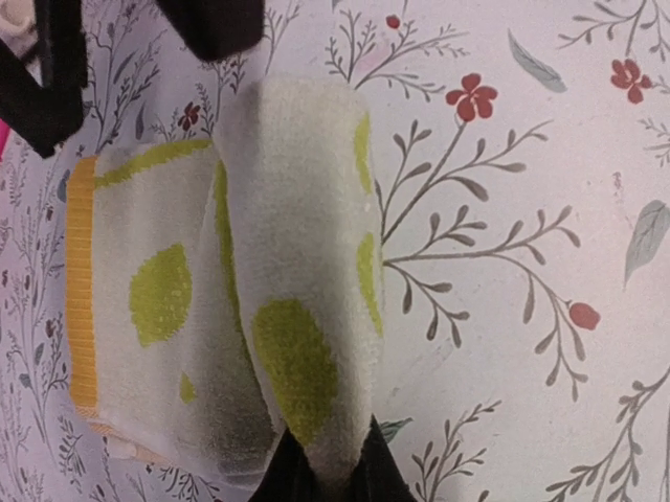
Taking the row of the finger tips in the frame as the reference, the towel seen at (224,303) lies above it.
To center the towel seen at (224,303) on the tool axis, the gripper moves 0.031m to the left and 0.029m up.
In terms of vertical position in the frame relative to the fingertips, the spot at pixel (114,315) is further up.
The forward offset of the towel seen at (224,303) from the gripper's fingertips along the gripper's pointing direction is 0.020m.
